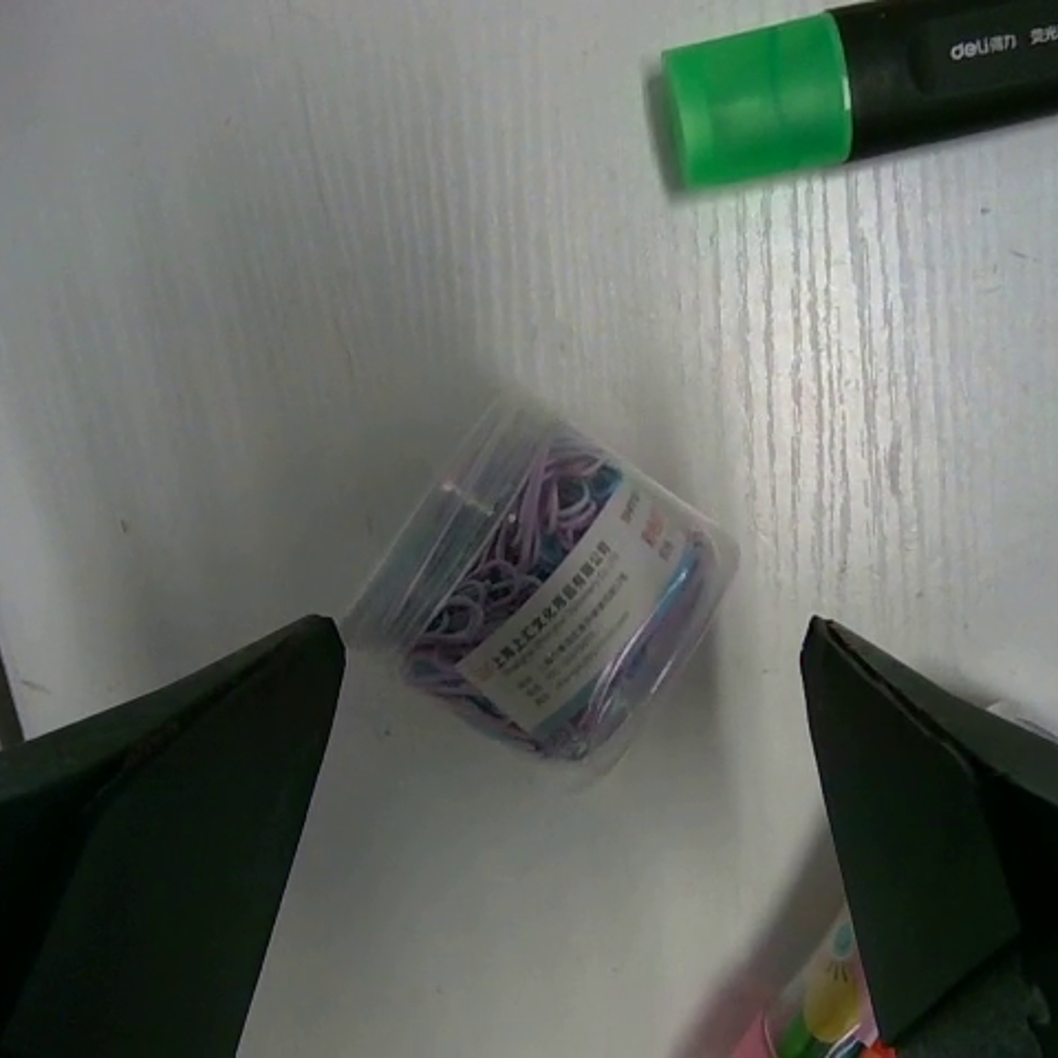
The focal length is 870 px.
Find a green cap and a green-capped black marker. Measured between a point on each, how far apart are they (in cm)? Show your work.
Green cap: pixel (761, 100), depth ≈ 16.0 cm
Green-capped black marker: pixel (838, 87), depth ≈ 15.9 cm
Gap in the image plane ≈ 1.4 cm
Depth gap = 16.0 - 15.9 = 0.1 cm
Distance = √(gap in the image plane² + depth gap²) = √(1.4² + 0.1²) = 1.4 cm
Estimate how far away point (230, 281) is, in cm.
18.2
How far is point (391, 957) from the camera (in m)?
0.219
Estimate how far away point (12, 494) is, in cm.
19.2
